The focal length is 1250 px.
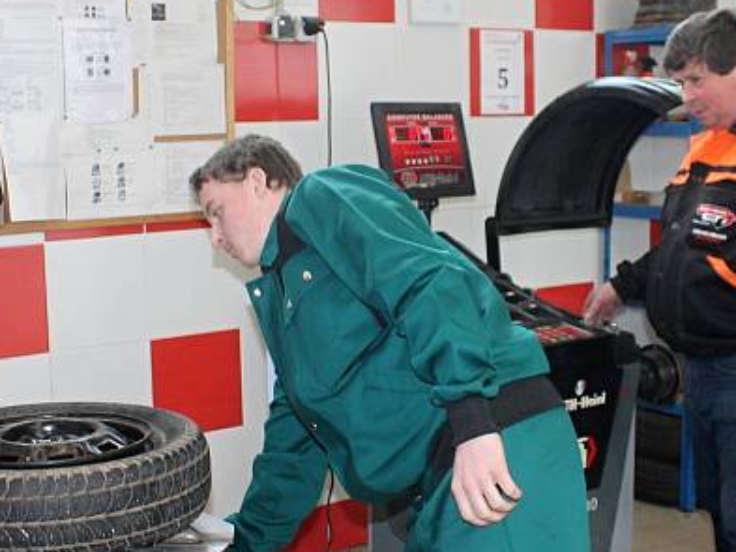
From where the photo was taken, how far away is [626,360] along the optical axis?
3.37 m

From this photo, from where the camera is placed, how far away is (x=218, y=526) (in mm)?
2278

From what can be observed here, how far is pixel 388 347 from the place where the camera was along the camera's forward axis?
6.90 ft

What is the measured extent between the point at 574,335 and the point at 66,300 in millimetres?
1480

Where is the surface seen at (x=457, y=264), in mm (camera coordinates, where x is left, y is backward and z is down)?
(-142, -1998, -18)

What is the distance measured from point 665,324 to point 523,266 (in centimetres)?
161

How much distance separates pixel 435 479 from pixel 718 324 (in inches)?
49.2

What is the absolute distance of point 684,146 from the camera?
5.12 meters

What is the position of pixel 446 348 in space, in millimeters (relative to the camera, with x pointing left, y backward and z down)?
(-120, -1917, 112)

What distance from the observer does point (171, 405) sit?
3.91 meters

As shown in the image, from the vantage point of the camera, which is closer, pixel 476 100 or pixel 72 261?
pixel 72 261

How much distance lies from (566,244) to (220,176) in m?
2.95

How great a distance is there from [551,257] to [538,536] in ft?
9.69

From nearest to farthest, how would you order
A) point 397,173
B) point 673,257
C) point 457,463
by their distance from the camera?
point 457,463 → point 673,257 → point 397,173

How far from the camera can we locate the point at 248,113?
13.2 ft

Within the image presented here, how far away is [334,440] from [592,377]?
125 centimetres

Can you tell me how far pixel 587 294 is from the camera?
16.8 feet

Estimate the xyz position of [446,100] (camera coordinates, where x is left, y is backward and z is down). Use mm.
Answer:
(-279, -4484, -626)

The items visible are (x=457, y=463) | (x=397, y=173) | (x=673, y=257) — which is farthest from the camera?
(x=397, y=173)

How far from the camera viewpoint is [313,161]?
420 centimetres

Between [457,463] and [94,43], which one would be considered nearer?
[457,463]

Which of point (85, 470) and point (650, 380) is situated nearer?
point (85, 470)

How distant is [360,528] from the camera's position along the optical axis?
4415 mm
